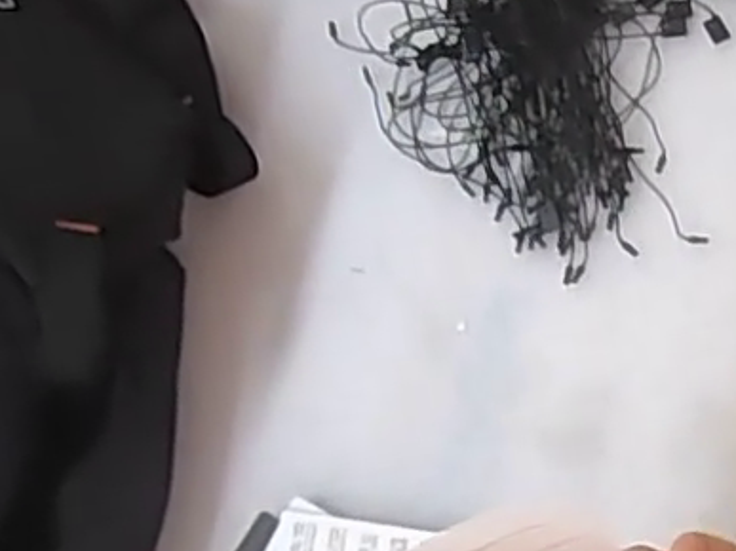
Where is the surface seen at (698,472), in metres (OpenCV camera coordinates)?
(0.114, 0.069, 0.373)

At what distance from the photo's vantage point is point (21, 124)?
40.0cm

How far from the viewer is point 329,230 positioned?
17.20 inches

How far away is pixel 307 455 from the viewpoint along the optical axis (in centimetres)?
41.6

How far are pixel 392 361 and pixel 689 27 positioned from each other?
17.0cm

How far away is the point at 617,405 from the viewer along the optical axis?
390mm

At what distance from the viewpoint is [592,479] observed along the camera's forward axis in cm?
38.4

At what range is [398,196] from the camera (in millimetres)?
432

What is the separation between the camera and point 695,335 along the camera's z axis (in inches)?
15.24

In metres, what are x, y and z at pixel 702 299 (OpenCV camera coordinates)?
(0.121, 0.009, 0.388)

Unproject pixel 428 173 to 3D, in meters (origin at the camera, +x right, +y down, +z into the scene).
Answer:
(0.025, -0.039, 0.429)

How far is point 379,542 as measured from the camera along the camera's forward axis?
15.61 inches

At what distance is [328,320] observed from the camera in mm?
428

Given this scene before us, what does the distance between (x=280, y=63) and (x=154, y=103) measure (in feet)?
0.208
